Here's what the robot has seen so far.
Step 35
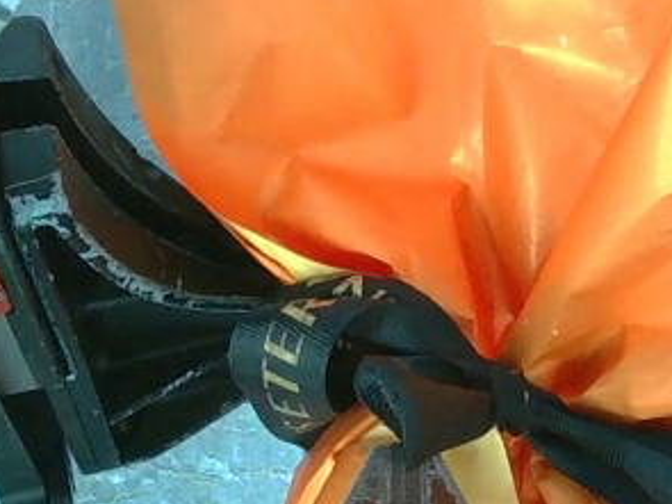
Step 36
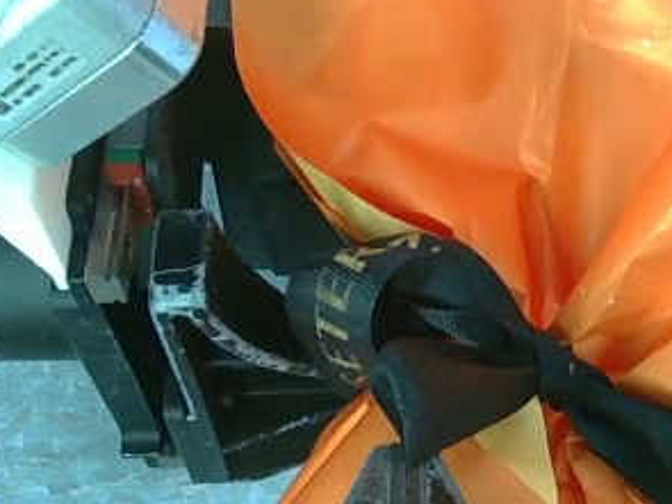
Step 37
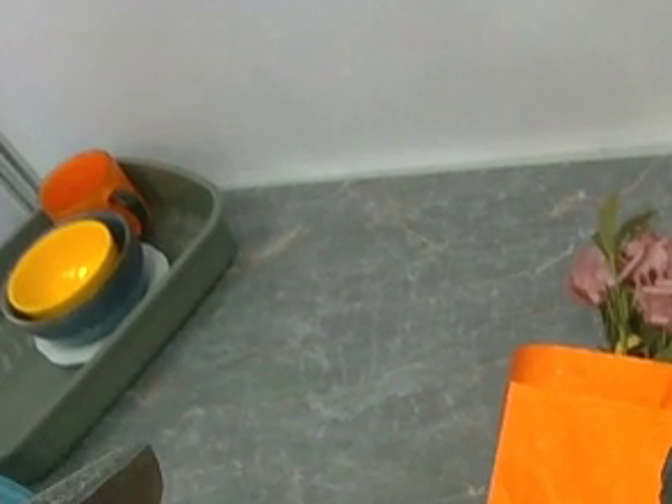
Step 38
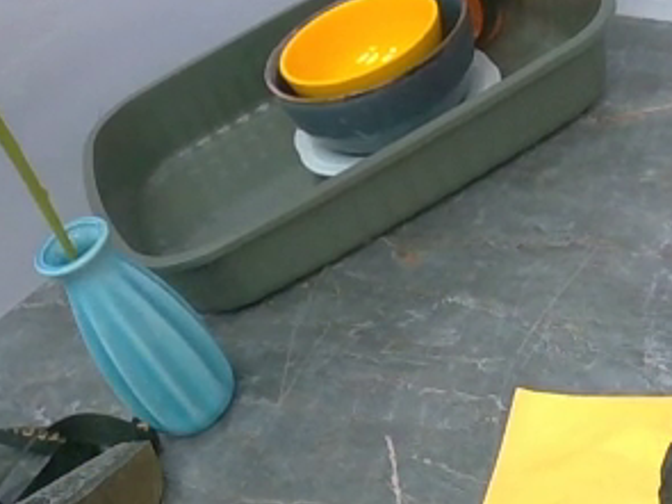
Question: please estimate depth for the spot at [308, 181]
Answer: Roughly 63.6 centimetres

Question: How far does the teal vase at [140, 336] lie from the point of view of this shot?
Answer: Roughly 44.9 centimetres

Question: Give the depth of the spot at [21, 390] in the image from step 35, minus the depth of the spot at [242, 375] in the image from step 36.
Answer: -3.2 centimetres

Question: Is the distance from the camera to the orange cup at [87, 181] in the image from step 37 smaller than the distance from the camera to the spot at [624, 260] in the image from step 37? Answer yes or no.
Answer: No

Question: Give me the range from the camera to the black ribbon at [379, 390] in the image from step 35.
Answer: Roughly 16.1 centimetres

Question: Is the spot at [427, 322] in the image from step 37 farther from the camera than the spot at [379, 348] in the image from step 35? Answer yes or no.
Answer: Yes

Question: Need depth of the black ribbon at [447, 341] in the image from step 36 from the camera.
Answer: Roughly 17.5 centimetres

